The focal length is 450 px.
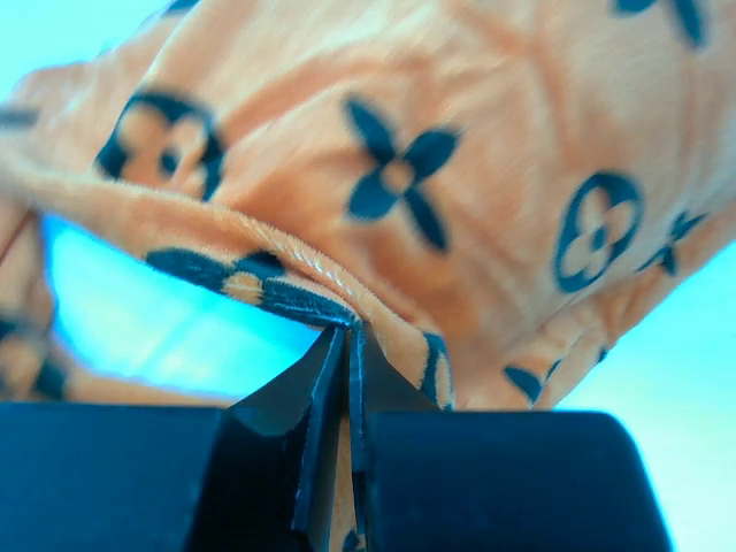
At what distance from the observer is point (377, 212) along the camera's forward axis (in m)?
0.134

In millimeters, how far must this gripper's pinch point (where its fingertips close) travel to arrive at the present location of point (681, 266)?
242

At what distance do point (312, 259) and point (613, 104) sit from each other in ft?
0.330

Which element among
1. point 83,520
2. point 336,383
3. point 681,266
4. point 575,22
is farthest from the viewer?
point 681,266

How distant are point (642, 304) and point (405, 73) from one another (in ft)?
0.753

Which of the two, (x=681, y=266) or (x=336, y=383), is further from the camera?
(x=681, y=266)

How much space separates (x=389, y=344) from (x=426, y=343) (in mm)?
14

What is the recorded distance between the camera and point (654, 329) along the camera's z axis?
299 millimetres

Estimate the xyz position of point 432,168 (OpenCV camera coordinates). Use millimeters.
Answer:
(19, -34, 132)

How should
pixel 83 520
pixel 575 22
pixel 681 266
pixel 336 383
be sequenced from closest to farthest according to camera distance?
pixel 83 520, pixel 336 383, pixel 575 22, pixel 681 266

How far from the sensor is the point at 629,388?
11.47 inches

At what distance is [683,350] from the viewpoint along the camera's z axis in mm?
292

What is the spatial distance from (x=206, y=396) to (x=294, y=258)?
0.216ft

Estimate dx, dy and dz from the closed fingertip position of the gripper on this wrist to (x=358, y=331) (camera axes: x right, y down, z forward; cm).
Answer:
(0.4, -0.4, -3.1)

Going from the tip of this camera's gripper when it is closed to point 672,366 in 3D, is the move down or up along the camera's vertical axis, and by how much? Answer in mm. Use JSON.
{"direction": "down", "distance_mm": 38}

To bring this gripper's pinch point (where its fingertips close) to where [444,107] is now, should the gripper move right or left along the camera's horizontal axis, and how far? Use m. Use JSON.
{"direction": "right", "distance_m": 0.028}

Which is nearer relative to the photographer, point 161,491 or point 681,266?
point 161,491

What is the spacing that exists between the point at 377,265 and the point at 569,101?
2.92 inches

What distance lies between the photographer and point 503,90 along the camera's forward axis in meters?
0.129

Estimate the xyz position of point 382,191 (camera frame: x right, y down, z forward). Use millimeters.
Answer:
(4, -27, 134)

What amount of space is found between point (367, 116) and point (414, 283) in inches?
2.05

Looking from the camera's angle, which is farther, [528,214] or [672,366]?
[672,366]

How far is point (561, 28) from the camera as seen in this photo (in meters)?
0.126

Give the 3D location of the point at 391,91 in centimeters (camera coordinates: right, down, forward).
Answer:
(0.7, -5.5, 12.9)

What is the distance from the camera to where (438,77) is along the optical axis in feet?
0.420

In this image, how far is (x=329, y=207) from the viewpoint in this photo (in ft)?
0.442

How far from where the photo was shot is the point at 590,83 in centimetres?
13.0
